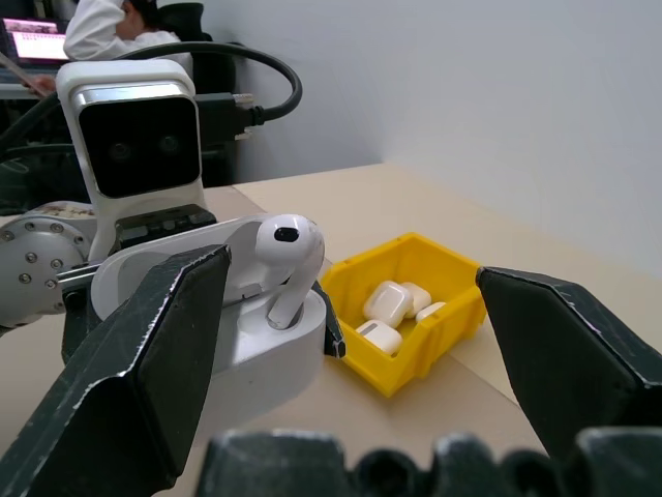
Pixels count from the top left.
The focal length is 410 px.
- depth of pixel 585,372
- about 6.5 centimetres
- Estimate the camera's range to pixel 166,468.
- about 6.4 centimetres
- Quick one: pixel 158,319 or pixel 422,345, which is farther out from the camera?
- pixel 422,345
